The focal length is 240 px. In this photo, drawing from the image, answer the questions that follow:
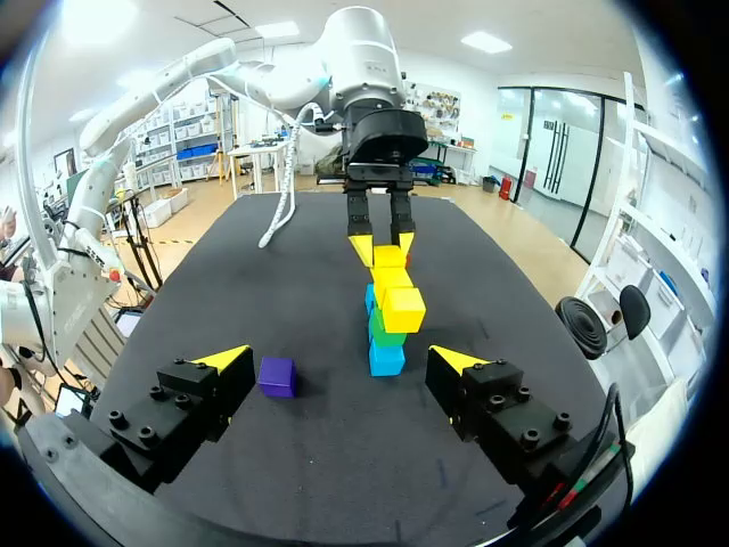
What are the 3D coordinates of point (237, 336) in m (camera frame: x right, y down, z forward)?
(-0.134, 0.086, 0.260)

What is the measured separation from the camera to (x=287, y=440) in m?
0.17

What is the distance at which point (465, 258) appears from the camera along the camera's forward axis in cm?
43.5

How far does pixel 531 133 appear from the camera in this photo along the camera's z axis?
113.59 inches

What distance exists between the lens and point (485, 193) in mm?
3835

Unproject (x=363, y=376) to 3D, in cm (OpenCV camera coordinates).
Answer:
(1.6, 11.5, 23.1)

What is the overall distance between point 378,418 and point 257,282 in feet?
0.84

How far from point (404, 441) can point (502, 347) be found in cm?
18.3

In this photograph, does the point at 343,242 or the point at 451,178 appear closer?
the point at 343,242

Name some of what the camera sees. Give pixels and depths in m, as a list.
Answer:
- purple cube (275,377): 0.192 m

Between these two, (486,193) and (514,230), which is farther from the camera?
(486,193)

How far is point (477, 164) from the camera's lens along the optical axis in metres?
4.13

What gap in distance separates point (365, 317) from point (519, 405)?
0.845ft

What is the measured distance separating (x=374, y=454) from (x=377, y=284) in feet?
0.53

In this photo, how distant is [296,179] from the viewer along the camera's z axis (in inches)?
143.00

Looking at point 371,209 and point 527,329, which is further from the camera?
point 371,209

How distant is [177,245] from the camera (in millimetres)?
1882

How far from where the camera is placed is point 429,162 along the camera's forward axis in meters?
3.72
